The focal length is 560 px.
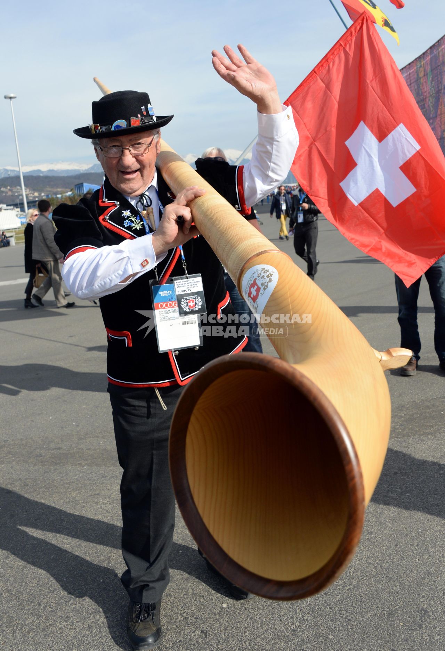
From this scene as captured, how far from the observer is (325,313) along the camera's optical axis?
1.38 m

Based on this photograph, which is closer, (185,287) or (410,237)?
(185,287)

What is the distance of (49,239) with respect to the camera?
32.7 ft

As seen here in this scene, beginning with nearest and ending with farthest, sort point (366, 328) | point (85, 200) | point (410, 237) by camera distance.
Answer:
point (85, 200), point (410, 237), point (366, 328)

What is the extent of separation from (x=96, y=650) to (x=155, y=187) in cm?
191

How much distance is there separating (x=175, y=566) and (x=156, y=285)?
1.48m

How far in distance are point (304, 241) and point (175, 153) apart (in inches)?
303

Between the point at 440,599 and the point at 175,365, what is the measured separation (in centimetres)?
148

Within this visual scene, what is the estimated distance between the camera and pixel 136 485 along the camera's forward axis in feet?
7.72

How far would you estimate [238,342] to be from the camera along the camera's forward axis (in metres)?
2.43

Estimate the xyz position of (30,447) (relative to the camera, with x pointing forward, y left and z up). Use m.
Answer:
(4.33, 1.47, -0.94)

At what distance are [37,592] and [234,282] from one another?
1.92m

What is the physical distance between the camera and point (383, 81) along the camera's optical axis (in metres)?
3.58

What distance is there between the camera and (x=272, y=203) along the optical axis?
2245cm

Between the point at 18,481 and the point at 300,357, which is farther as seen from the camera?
the point at 18,481

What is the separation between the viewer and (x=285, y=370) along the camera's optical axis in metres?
1.05

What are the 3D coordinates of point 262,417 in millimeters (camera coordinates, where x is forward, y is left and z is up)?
(1628, -116, -266)

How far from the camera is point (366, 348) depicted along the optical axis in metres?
1.28

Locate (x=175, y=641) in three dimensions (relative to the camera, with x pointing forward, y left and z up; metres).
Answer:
(2.32, 0.19, -1.31)

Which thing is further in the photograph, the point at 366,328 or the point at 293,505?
the point at 366,328

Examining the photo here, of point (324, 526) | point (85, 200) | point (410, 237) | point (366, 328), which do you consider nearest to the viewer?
point (324, 526)

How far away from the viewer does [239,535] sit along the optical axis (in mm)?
1396

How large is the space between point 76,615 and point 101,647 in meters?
0.24
